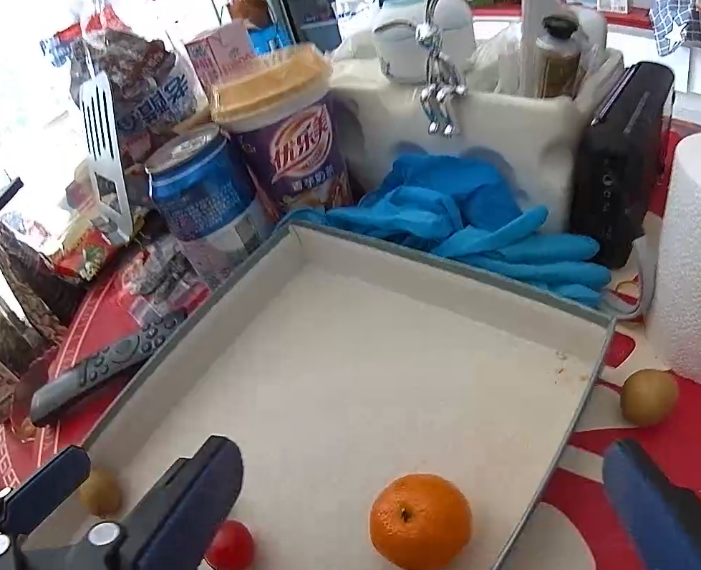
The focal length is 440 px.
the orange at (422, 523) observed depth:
13.3 cm
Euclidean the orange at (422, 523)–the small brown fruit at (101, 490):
18.0 cm
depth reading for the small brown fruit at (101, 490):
19.9 cm
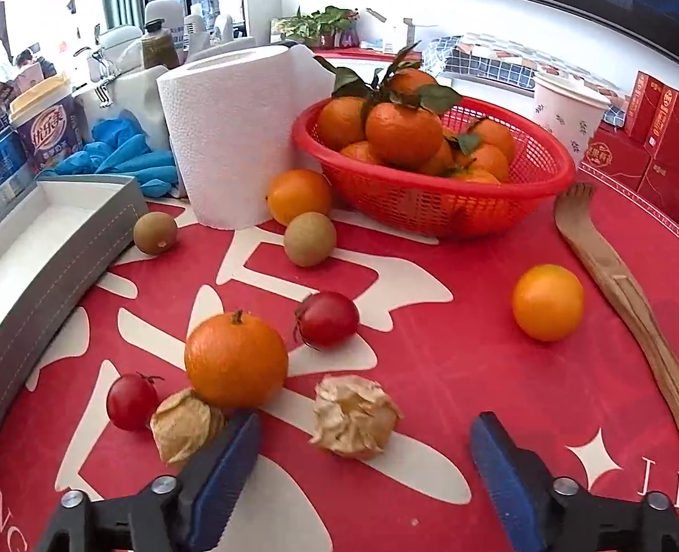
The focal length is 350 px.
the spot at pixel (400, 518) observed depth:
9.1 cm
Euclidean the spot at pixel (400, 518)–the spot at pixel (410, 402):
4.4 cm
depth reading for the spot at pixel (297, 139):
17.6 cm
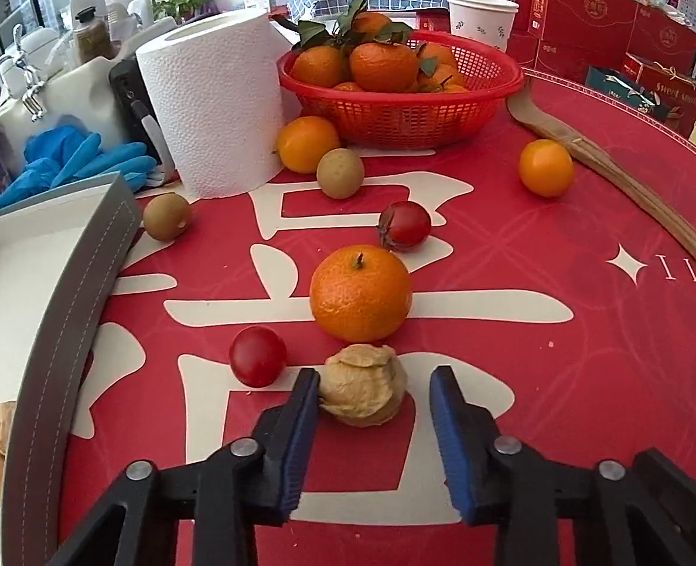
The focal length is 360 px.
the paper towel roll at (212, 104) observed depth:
15.9 cm
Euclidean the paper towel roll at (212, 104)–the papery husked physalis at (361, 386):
15.2 cm
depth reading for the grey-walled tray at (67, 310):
12.6 cm
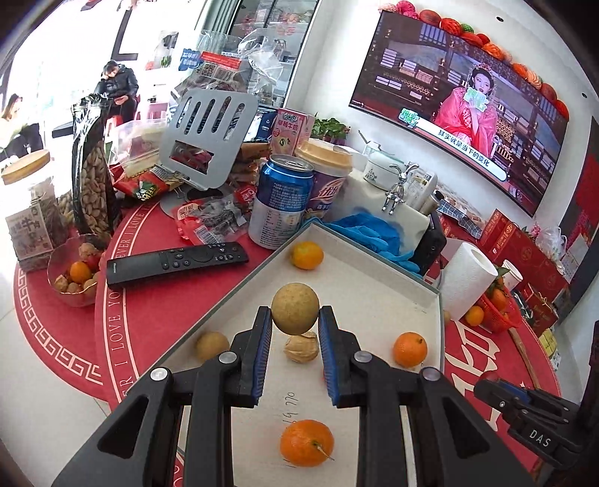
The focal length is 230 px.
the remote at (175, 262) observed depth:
20.8 cm
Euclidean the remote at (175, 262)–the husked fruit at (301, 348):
14.5 cm
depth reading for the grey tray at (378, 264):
29.1 cm
